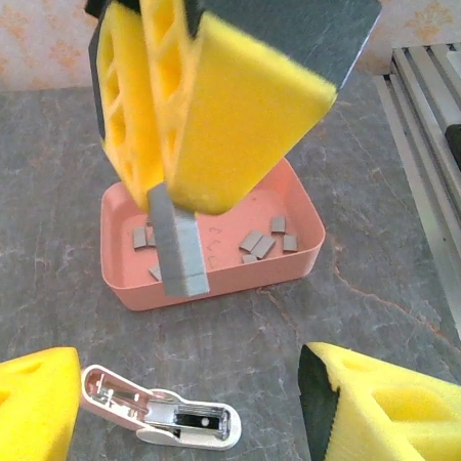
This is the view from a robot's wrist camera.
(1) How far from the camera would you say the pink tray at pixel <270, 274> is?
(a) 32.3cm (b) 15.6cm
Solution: a
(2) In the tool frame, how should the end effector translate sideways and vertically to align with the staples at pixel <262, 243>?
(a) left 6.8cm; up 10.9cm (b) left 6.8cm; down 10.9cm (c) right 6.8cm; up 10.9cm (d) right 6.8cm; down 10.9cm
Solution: d
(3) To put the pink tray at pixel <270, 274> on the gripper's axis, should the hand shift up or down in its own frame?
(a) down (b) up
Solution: a
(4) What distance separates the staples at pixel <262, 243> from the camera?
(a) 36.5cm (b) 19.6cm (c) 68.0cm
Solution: a
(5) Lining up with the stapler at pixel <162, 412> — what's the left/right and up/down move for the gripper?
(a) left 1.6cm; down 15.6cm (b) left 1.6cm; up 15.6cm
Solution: a
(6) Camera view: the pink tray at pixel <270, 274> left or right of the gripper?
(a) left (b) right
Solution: b
